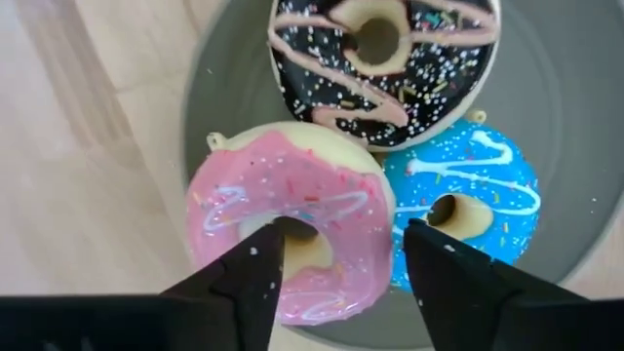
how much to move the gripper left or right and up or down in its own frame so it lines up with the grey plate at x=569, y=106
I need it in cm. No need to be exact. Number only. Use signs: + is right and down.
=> (12, -3)
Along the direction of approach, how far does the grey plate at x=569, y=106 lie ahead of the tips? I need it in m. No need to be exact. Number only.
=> 0.06
